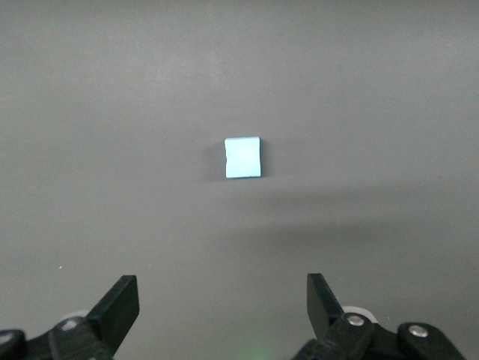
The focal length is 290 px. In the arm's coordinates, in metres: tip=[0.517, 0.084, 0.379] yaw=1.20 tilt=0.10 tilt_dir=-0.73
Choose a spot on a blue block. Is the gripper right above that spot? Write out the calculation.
Blue block: pixel (243, 164)
Spot straight below the gripper: (243, 179)
Error right in the image ≈ 0.003 m
Error up in the image ≈ 0.034 m
Image right, in the arm's axes = (cos(yaw), sin(yaw)) = (cos(1.20), sin(1.20)) = (0.362, 0.932)
Image up, in the arm's axes = (-sin(yaw), cos(yaw)) = (-0.932, 0.362)
Move = error right · image right + error up · image up = 0.003 · (0.362, 0.932) + 0.034 · (-0.932, 0.362) = (-0.031, 0.015) m
Target = tip + move = (0.517, 0.084) + (-0.031, 0.015) = (0.486, 0.099) m
Distance to move = √((-0.031)² + 0.015²) = 0.034 m
Lined up (within 0.02 m)? 0.034 ≥ 0.02, so no
